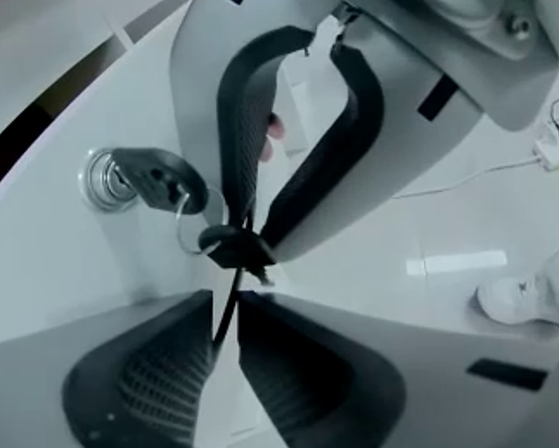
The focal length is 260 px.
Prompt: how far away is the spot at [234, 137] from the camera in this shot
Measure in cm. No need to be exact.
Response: Approx. 11 centimeters.

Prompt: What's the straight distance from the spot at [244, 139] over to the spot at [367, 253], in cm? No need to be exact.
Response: Approx. 66 centimeters.

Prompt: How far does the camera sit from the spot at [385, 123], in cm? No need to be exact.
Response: Approx. 10 centimeters.

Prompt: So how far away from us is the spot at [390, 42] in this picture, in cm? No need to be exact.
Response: Approx. 8 centimeters.

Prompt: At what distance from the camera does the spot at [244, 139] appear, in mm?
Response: Approx. 114 millimeters.

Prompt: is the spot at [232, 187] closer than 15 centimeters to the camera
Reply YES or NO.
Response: YES.

